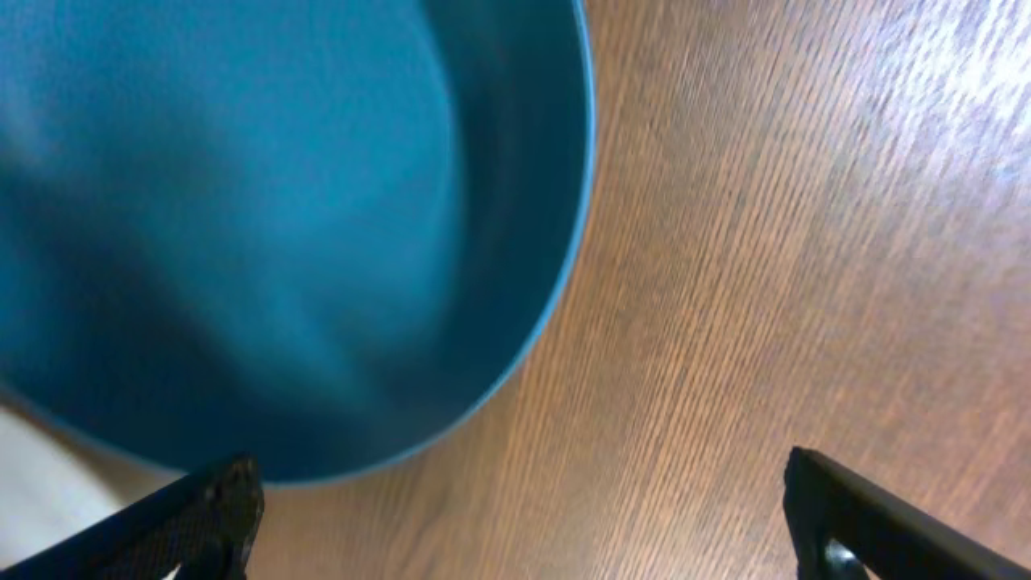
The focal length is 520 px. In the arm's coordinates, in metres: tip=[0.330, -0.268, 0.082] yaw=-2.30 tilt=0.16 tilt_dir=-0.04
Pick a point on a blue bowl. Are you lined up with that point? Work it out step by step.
Blue bowl: pixel (295, 169)
Going straight down, the gripper lands at: (533, 344)
Gap right in the image: about -0.082 m
Gap up in the image: about 0.047 m
Image right, in the arm's axes = (cos(yaw), sin(yaw)) = (cos(-2.30), sin(-2.30)) = (-0.666, -0.746)
Image up, in the arm's axes = (-sin(yaw), cos(yaw)) = (0.746, -0.666)
Move = gap right * image right + gap up * image up = -0.082 * (-0.666, -0.746) + 0.047 * (0.746, -0.666) = (0.090, 0.030) m
Goal = tip + move = (0.330, -0.268) + (0.090, 0.030) = (0.420, -0.238) m
Distance to move = sqrt(0.090^2 + 0.030^2) = 0.095 m
Lined up (within 0.02 m)? 0.095 >= 0.02, so no
